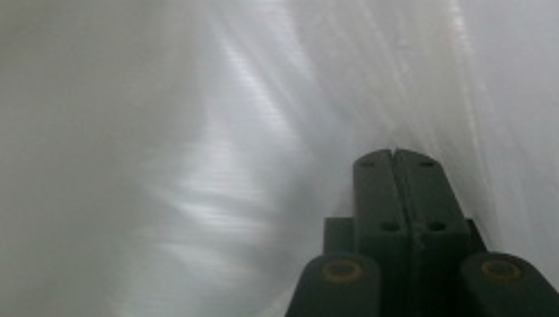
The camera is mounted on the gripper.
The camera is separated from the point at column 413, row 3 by 12 centimetres.
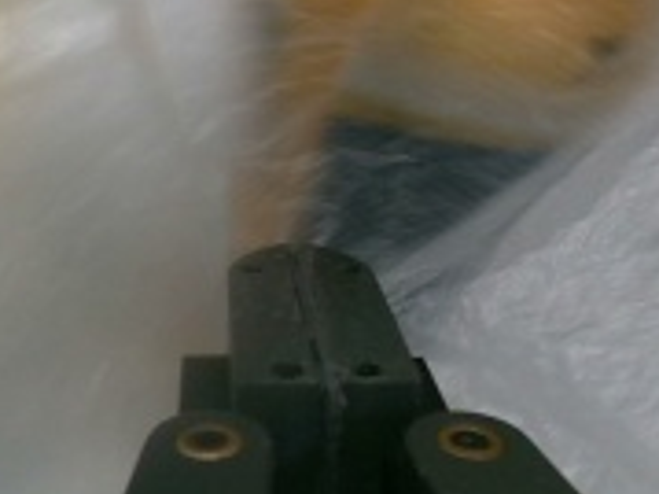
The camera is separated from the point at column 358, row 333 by 9 centimetres.
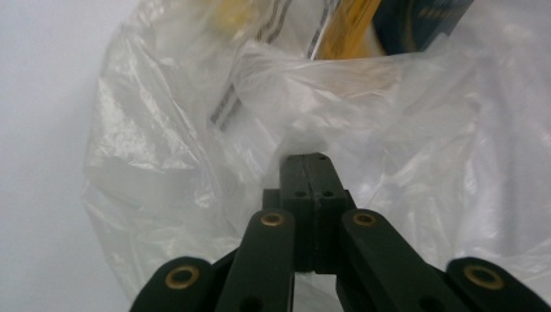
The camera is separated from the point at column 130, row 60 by 13 centimetres.
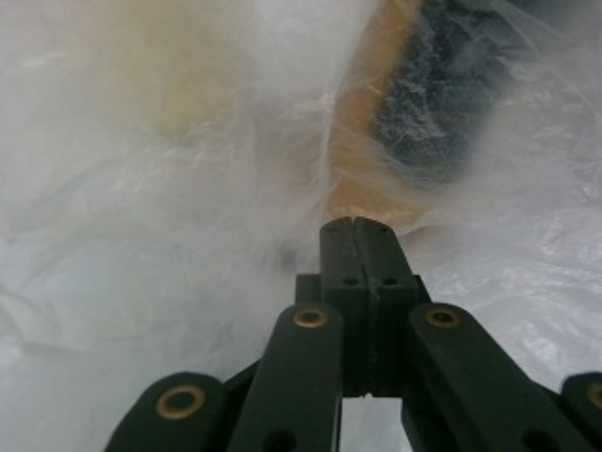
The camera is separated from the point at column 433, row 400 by 6 centimetres.
